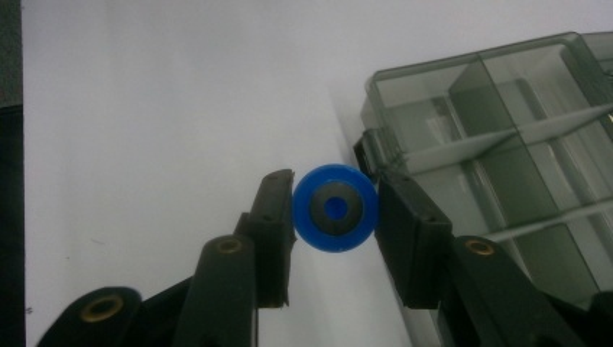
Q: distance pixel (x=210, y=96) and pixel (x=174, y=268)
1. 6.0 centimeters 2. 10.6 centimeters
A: 2
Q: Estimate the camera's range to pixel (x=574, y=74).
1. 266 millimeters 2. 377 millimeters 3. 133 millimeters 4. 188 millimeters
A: 4
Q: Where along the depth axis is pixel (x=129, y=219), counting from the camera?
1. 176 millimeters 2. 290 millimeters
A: 1
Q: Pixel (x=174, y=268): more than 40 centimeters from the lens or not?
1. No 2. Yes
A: 1
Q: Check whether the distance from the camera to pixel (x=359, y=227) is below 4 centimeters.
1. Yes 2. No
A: 2
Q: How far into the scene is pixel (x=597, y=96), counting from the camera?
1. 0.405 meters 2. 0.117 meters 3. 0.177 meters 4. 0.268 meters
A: 3
